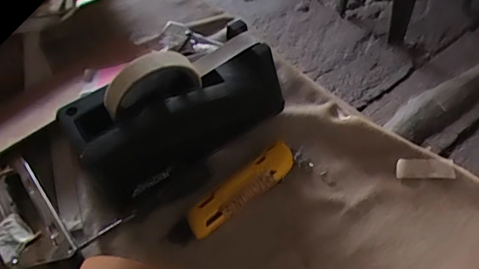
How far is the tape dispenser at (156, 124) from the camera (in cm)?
41.8
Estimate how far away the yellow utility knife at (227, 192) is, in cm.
42.6
